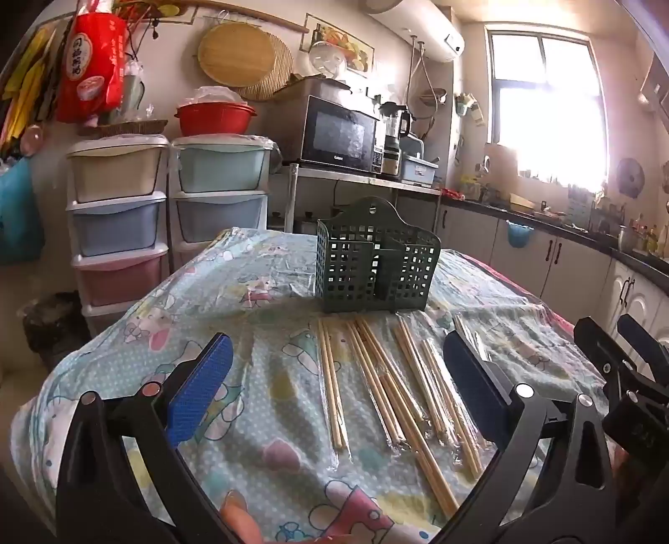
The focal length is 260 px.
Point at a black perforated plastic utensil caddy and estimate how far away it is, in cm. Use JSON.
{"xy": [375, 261], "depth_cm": 35.7}
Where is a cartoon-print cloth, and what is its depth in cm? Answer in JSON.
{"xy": [261, 442], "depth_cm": 14.9}
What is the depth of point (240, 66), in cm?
81.6
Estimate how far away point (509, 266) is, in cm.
132.3
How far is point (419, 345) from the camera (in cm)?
30.0
